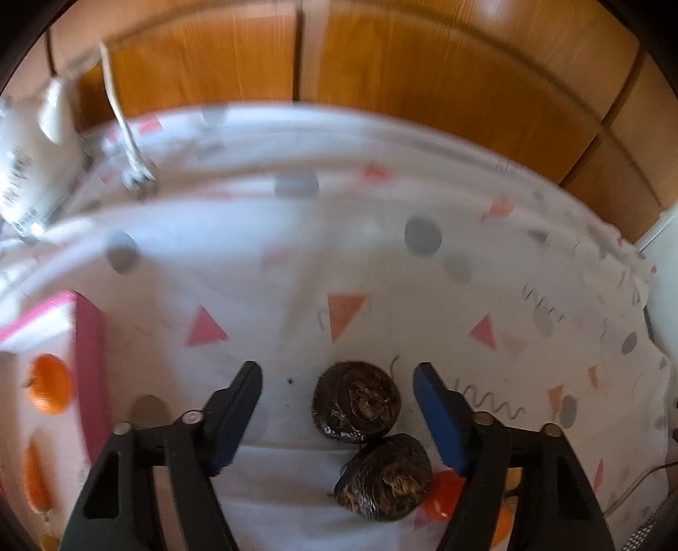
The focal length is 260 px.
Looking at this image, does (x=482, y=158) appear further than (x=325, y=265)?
Yes

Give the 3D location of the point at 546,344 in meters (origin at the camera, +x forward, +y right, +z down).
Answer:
(0.170, 0.183, 0.043)

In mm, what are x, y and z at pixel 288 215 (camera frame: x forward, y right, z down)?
(166, -32, -53)

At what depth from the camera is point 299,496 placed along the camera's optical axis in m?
0.105

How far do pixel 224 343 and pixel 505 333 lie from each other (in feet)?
0.647

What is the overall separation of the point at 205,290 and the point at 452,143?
0.289m

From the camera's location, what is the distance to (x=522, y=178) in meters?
0.254

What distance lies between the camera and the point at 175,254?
0.496 ft

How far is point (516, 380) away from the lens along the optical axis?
0.153 meters

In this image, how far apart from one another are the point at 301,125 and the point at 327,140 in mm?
38

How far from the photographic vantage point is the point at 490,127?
222mm

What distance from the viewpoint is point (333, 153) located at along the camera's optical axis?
0.690 ft

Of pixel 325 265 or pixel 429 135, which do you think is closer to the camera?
pixel 325 265

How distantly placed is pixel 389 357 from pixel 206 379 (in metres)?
0.107

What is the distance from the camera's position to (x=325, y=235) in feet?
0.570

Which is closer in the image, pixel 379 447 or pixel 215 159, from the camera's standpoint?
pixel 379 447

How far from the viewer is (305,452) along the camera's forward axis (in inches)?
4.64

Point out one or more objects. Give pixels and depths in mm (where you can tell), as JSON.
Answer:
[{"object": "red fruit", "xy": [443, 494], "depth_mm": 96}, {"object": "patterned white cloth", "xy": [360, 254], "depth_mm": 177}, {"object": "white bottle", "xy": [26, 161]}, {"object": "pink-edged white box", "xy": [64, 335]}, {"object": "utensil", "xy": [127, 140]}]
